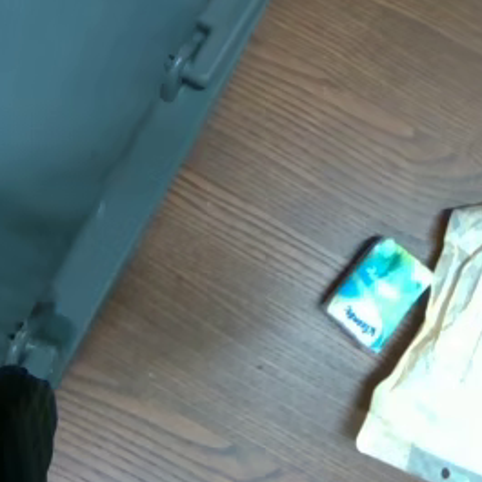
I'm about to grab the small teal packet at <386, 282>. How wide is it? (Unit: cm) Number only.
5.1

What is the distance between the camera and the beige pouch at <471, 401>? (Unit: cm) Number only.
43.6

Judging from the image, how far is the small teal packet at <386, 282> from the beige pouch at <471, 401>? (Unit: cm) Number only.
10.8

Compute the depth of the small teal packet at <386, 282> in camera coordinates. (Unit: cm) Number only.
44.0

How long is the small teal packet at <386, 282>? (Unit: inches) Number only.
2.9

